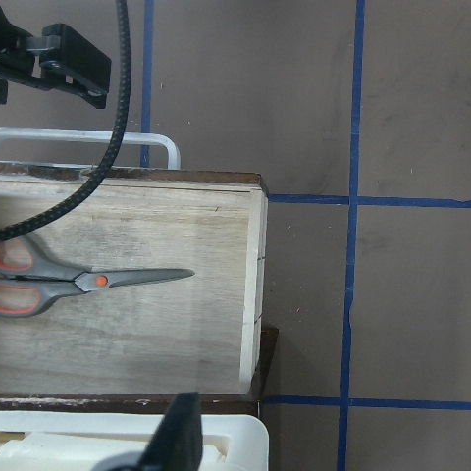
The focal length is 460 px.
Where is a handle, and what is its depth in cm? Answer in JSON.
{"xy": [11, 298], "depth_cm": 40.8}
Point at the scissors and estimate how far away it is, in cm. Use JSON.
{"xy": [32, 282], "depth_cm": 40.4}
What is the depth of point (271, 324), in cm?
53.9
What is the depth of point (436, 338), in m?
0.538
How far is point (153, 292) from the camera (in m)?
0.413
